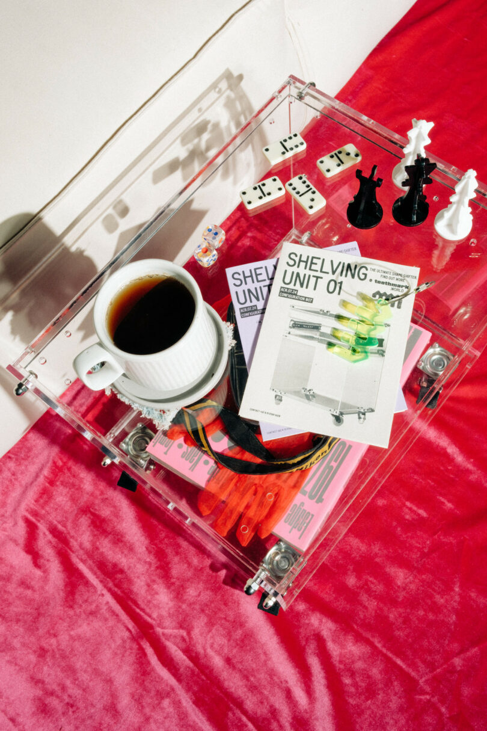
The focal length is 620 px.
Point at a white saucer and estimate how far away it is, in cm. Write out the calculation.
Location: (193, 390)
Edge pixels: (135, 402), (227, 349)
Apparent size = √((227 - 135)² + (402 - 349)²) = 106 px
Real size ≈ 9.5 cm
Depth = focal length · real size / apparent size = 620 · 9.5 / 106 = 55.6 cm
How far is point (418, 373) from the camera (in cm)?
63.5
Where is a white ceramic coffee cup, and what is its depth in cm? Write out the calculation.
Location: (150, 366)
Edge pixels: (74, 368), (210, 316)
Apparent size = √((210 - 74)² + (368 - 316)²) = 146 px
Real size ≈ 11.7 cm
Depth = focal length · real size / apparent size = 620 · 11.7 / 146 = 49.7 cm
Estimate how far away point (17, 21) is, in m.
0.466
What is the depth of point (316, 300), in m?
0.595
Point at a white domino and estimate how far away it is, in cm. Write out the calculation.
Location: (262, 192)
Edge pixels: (242, 201), (282, 184)
Apparent size = √((282 - 242)² + (201 - 184)²) = 43 px
Real size ≈ 4.5 cm
Depth = focal length · real size / apparent size = 620 · 4.5 / 43 = 64.9 cm
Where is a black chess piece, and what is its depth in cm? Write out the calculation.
Location: (415, 194)
Edge pixels: (406, 225), (424, 157)
Apparent size = √((424 - 406)² + (225 - 157)²) = 70 px
Real size ≈ 7.0 cm
Depth = focal length · real size / apparent size = 620 · 7.0 / 70 = 62.0 cm
